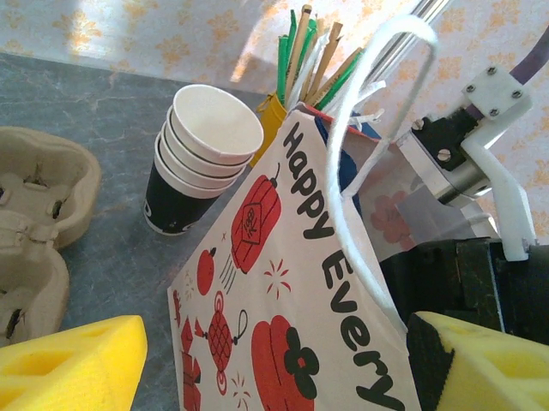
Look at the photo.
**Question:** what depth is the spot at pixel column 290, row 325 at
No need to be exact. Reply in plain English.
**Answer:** From the look of it, the spot at pixel column 290, row 325 is 0.16 m from the camera.

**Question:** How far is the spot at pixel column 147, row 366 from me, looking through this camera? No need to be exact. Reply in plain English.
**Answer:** Measured from the camera, the spot at pixel column 147, row 366 is 0.31 m away.

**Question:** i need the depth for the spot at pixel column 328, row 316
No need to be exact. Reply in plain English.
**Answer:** From the look of it, the spot at pixel column 328, row 316 is 0.14 m from the camera.

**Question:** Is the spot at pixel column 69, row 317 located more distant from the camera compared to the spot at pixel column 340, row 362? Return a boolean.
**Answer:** true

